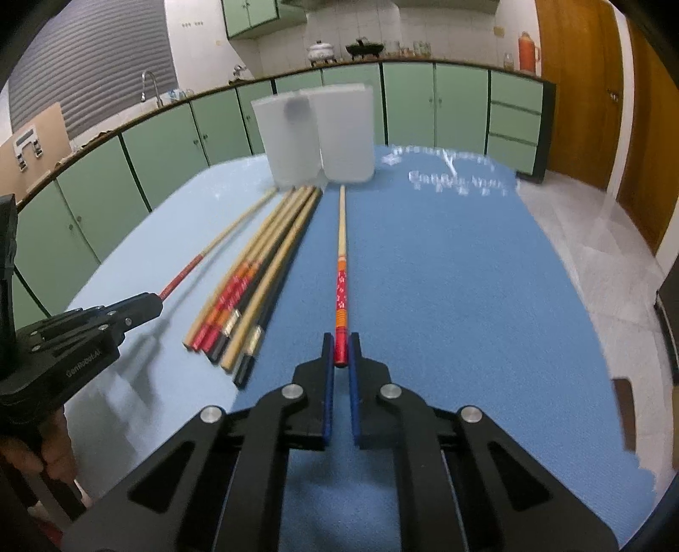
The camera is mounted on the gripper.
**Question:** The spot at (x=321, y=390) is how far from the camera? (Unit: centimetres) Tell me briefly.
**Answer:** Somewhere near 7.8 centimetres.

**Question:** How far is the spot at (x=481, y=208) from where the picture was taken? (Unit: centimetres) Tell me briefly.
**Answer:** I'd say 24.8 centimetres.

**Question:** How far do you reckon the spot at (x=510, y=284) is from the spot at (x=135, y=147)? (Unit: centimetres) Tell me briefly.
**Answer:** Roughly 164.1 centimetres in a straight line.

**Question:** Can you tell how far the spot at (x=377, y=395) is from the camera? (Unit: centimetres) Tell me briefly.
**Answer:** I'd estimate 7.4 centimetres.

**Question:** How far away from the viewer does the spot at (x=135, y=147) sit? (Unit: centimetres) Tell me briefly.
**Answer:** Roughly 95.4 centimetres.

**Question:** Seen from the camera, which is farther off, the spot at (x=510, y=284) or the spot at (x=164, y=248)? Tell me briefly.
**Answer:** The spot at (x=164, y=248) is the farther one.

**Question:** How much distance lies between the spot at (x=164, y=248) and the spot at (x=377, y=395), point to point? (Unit: centimetres) Tell me briefly.
**Answer:** Roughly 30.7 centimetres in a straight line.

